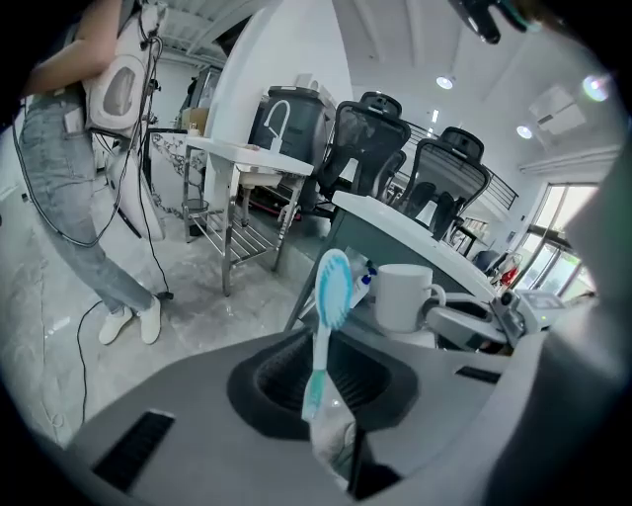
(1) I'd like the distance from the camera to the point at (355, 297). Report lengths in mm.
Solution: Estimated at 532 mm.
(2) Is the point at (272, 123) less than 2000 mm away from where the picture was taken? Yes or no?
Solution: yes
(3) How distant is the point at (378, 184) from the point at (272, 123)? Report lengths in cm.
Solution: ~94.0 cm
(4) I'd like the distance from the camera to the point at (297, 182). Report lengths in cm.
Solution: It's 80.1 cm away.
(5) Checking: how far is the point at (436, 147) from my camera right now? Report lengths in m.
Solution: Approximately 0.653 m.
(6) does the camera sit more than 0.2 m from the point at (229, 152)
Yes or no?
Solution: yes
